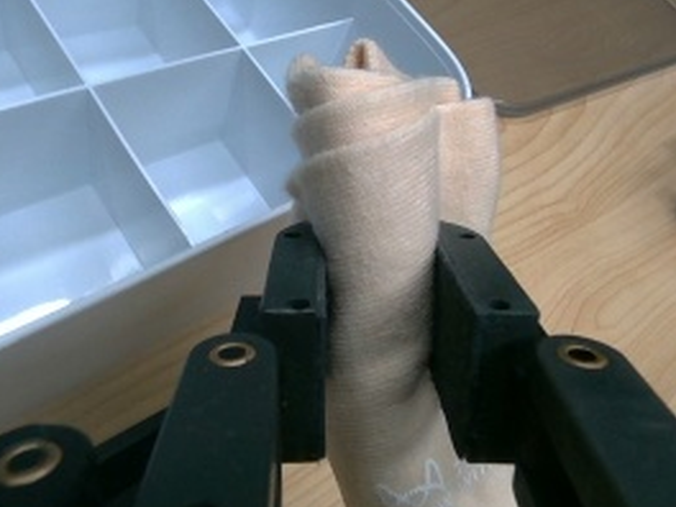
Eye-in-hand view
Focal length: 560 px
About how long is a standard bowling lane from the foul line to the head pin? It is about 18 metres, or 60 feet.
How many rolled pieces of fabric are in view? Just one
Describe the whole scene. Two black gripper jaws reach up from the bottom of the view and pinch a rolled, pale beige knitted item with light markings near its lower end. Behind it to the left is a white container split into square compartments, and the ones in view look empty. Everything is over a light wood-grain surface, with a flat brown area at the top right.
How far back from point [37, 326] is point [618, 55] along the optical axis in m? About 0.303m.
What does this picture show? A black two-fingered gripper is holding a rolled piece of beige fabric next to a white tray with compartments.
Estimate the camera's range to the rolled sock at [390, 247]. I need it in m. About 0.087m.
